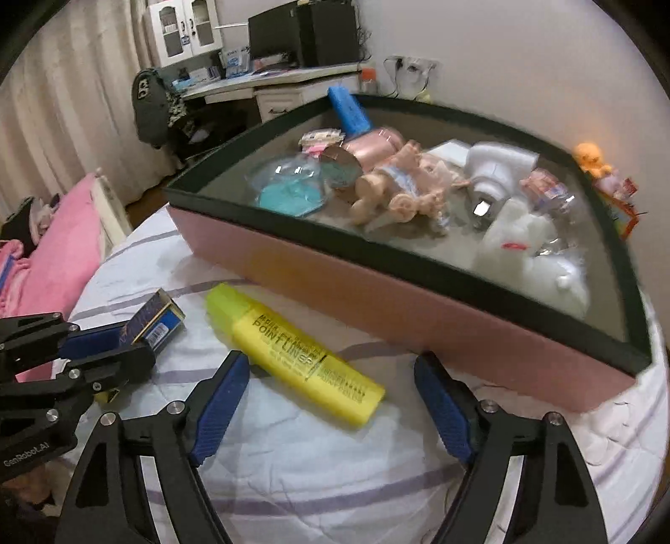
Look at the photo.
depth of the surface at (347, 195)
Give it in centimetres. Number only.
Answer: 18.3
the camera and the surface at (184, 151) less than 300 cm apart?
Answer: yes
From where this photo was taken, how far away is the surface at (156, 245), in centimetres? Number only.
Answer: 18.6
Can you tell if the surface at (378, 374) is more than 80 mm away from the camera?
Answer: yes
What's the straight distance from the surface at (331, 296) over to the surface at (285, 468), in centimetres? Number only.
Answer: 8.0
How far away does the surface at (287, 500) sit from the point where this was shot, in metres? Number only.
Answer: 0.076
